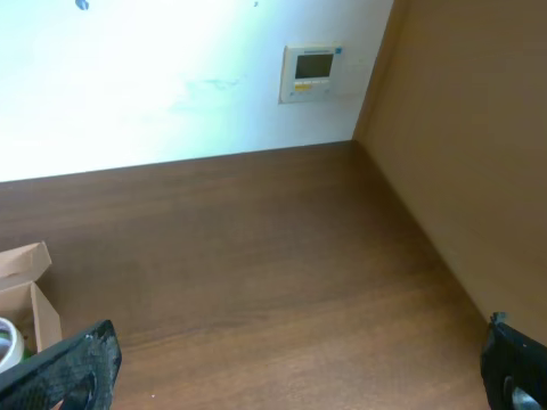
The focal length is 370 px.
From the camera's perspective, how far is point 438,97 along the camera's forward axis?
2.238 ft

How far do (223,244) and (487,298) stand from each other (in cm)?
49.1

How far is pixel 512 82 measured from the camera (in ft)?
1.75

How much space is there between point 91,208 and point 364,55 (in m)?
0.65

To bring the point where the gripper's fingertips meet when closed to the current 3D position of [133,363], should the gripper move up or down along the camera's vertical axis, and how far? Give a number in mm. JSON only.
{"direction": "down", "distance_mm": 196}

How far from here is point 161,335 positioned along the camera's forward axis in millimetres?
582

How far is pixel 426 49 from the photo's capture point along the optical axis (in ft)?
2.28

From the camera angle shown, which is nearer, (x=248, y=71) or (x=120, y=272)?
(x=120, y=272)

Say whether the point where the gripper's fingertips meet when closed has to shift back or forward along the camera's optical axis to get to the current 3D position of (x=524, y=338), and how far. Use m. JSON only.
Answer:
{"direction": "back", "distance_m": 0.017}

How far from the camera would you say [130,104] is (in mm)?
733

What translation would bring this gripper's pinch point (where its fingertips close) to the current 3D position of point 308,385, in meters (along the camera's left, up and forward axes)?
(-0.045, -0.233, 0.450)

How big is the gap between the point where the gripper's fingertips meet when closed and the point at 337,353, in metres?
0.53

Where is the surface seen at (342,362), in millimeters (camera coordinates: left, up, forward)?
(-108, -246, 570)

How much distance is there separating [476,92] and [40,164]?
0.83 metres

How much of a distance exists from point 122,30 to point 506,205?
698 millimetres

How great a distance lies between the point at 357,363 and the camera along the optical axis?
1.875ft

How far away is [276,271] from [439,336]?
30.3cm

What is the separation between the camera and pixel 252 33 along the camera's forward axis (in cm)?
69.8

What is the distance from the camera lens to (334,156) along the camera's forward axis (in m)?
0.92

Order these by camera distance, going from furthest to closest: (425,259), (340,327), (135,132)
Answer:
(135,132), (425,259), (340,327)

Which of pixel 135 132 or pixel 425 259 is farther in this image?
pixel 135 132

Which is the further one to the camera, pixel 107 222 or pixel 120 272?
pixel 107 222

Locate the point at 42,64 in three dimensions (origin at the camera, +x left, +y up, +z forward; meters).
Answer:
(0.382, 0.234, 0.640)

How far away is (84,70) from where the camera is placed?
66.3 centimetres

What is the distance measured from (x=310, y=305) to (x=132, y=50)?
0.54 m

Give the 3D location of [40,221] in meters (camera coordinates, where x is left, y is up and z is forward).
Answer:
(0.427, -0.031, 0.711)

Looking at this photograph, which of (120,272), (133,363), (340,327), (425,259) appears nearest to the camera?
(133,363)
